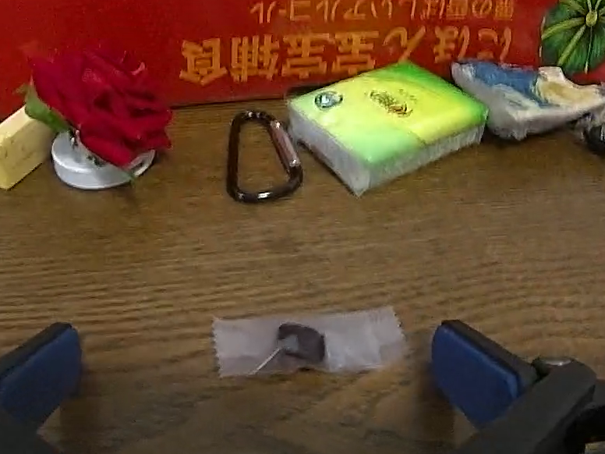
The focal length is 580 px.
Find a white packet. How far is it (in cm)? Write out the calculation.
Pixel: (362, 341)
Edge pixels: (215, 350), (404, 336)
Apparent size = √((404 - 215)² + (350 - 336)²) = 190 px
Actual size ≈ 5.4 cm
Depth = focal length · actual size / apparent size = 580 · 5.4 / 190 = 16.5 cm
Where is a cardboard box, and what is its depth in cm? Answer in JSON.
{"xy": [258, 24], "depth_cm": 23.4}
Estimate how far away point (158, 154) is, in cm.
23.3
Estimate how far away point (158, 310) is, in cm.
17.2
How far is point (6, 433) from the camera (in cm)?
7.2
